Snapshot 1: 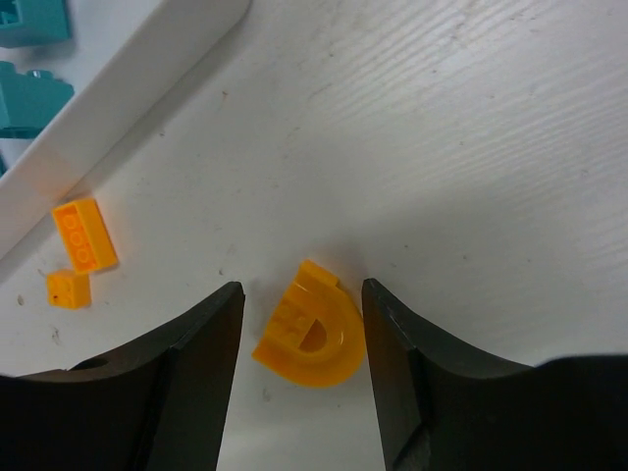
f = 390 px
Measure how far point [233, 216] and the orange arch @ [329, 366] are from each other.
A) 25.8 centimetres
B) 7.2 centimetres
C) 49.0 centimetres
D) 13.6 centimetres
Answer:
B) 7.2 centimetres
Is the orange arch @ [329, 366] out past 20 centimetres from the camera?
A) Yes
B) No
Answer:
B) No
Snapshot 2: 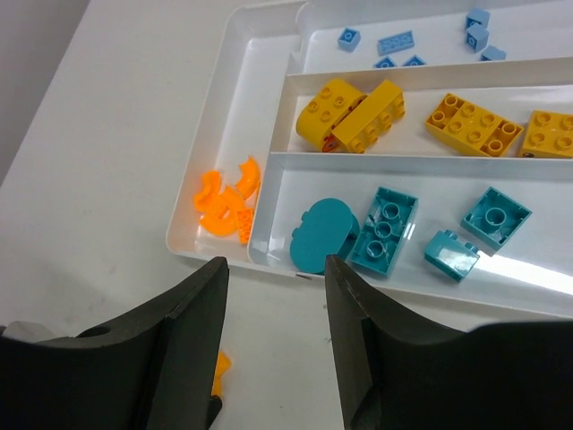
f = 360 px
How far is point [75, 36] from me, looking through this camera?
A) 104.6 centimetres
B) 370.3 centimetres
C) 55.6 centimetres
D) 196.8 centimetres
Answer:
C) 55.6 centimetres
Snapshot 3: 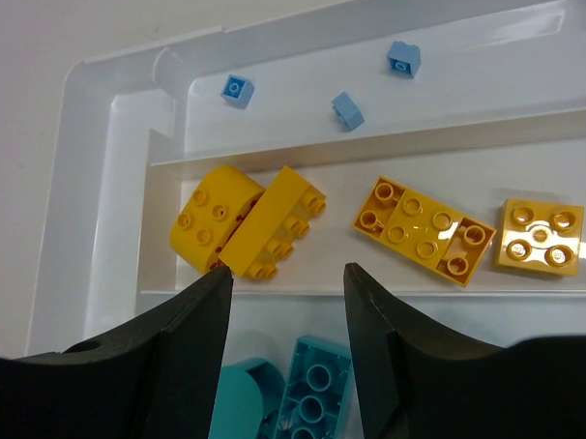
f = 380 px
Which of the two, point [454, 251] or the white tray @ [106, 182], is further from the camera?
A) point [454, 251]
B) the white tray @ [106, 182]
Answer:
B) the white tray @ [106, 182]
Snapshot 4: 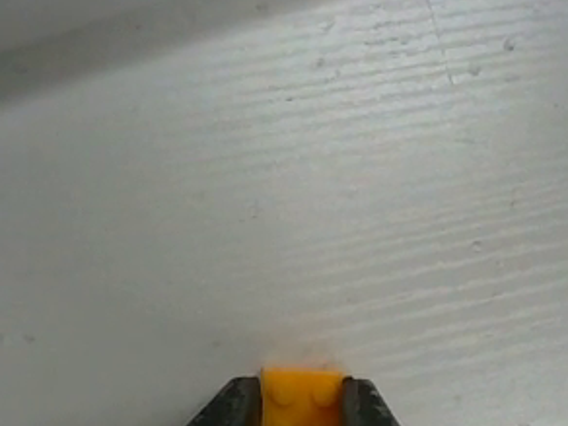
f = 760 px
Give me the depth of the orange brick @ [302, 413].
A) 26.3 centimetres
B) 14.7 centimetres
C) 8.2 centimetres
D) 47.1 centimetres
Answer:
B) 14.7 centimetres
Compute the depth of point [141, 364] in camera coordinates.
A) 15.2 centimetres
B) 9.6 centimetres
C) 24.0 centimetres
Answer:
A) 15.2 centimetres
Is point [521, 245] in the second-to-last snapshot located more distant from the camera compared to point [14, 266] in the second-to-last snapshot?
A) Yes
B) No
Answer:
B) No
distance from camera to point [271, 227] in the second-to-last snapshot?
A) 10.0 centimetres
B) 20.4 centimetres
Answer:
B) 20.4 centimetres
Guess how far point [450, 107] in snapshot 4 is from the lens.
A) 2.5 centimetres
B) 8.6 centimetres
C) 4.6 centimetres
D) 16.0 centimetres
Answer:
D) 16.0 centimetres
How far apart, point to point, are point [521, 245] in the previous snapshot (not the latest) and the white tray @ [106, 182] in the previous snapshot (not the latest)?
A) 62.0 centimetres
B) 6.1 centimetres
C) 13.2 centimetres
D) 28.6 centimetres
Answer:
D) 28.6 centimetres
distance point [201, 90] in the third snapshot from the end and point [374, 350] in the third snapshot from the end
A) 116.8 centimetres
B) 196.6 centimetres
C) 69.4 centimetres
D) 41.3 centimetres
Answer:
D) 41.3 centimetres
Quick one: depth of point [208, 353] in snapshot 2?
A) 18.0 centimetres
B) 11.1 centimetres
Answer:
B) 11.1 centimetres
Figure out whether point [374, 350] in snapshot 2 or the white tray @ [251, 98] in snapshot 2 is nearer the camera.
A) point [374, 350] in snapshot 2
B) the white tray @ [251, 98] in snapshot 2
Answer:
A) point [374, 350] in snapshot 2
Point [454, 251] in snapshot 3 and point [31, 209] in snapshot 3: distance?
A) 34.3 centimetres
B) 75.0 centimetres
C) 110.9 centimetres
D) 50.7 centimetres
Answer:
A) 34.3 centimetres
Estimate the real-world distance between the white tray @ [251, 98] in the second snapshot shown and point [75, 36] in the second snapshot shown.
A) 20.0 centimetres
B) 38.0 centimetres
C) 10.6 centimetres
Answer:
B) 38.0 centimetres
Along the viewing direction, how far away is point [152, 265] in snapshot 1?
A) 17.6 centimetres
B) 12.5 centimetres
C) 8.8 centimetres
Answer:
A) 17.6 centimetres
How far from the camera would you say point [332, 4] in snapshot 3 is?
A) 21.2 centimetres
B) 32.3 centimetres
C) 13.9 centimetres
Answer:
A) 21.2 centimetres
